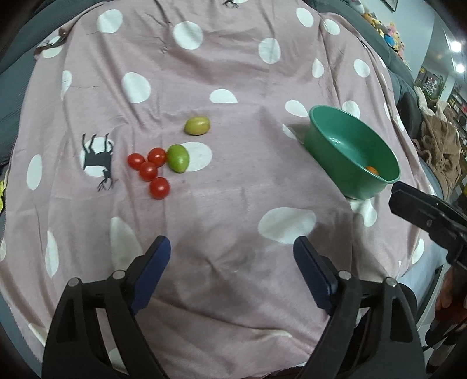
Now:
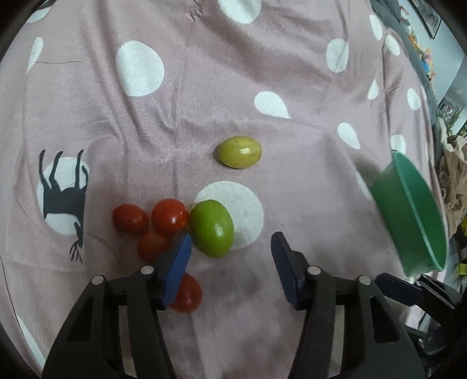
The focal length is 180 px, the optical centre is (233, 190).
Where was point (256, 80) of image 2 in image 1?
[210, 83]
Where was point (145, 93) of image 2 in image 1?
[141, 101]
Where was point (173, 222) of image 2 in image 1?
[157, 157]
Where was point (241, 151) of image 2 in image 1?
[196, 123]
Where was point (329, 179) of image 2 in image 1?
[262, 133]
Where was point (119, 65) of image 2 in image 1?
[124, 87]
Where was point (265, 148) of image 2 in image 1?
[216, 122]
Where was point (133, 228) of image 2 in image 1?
[137, 163]
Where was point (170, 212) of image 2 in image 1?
[156, 153]
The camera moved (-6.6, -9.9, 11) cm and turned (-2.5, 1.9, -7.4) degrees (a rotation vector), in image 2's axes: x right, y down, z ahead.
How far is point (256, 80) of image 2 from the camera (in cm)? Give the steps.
In image 1: (210, 83)
Lens distortion: too large to triangulate
Depth: about 23.2 cm
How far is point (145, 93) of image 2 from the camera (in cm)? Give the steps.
In image 1: (141, 101)
Lens distortion: too large to triangulate
Depth: about 15.0 cm
